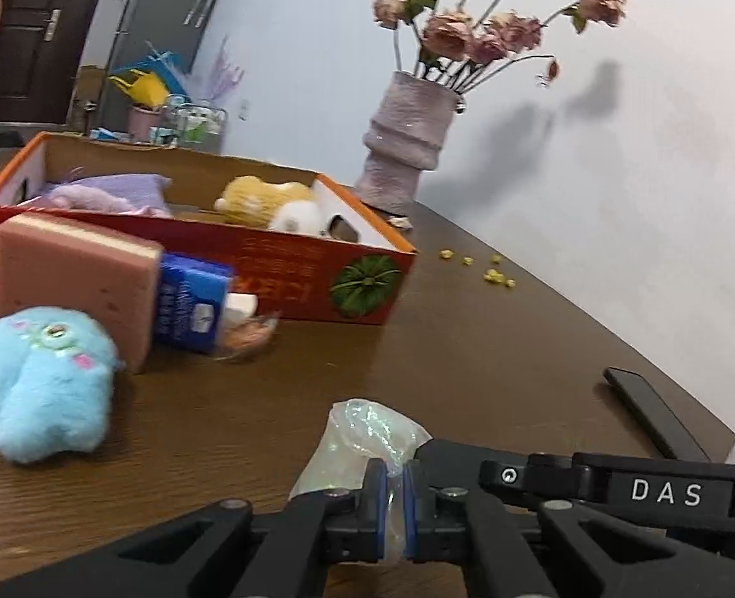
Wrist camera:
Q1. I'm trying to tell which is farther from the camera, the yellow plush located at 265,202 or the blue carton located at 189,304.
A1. the yellow plush

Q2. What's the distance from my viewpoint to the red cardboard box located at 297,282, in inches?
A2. approx. 13.6 inches

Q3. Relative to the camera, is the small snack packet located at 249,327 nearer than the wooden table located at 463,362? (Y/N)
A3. Y

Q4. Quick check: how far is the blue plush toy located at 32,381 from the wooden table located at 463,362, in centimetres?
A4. approx. 32.9 centimetres

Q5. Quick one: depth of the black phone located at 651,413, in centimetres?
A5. approx. 42.2 centimetres

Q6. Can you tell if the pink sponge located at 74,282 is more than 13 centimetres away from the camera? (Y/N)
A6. Y

